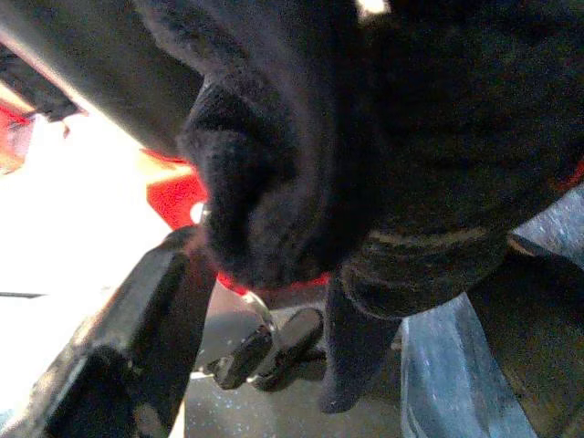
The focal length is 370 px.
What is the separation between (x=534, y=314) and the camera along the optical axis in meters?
0.070

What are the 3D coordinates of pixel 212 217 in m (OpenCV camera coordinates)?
(-0.013, 0.000, 0.060)

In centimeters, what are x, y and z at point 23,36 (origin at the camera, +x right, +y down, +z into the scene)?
(-20.1, -13.3, 27.6)

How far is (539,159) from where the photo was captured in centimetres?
6.0

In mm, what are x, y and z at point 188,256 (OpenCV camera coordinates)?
(-21, 9, 75)

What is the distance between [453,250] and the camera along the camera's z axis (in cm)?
7.0

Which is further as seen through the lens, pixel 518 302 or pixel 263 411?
pixel 263 411

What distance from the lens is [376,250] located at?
0.228 ft

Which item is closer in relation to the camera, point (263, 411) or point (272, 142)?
point (272, 142)

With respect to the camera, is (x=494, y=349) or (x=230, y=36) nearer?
(x=230, y=36)

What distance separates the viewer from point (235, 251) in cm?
5.9

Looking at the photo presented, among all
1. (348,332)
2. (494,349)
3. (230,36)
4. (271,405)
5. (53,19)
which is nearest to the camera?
(230,36)

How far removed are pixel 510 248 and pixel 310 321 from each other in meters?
0.708

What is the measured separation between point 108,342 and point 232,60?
0.049 meters

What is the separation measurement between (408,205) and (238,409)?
78.4 centimetres

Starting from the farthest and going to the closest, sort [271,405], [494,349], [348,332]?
[271,405]
[348,332]
[494,349]

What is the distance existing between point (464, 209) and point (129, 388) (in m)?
0.064

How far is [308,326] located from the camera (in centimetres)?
74.3

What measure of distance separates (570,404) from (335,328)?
0.060 m

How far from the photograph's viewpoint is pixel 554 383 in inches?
2.60

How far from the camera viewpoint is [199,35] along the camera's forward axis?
58 mm

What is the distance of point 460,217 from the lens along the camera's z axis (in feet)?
0.218
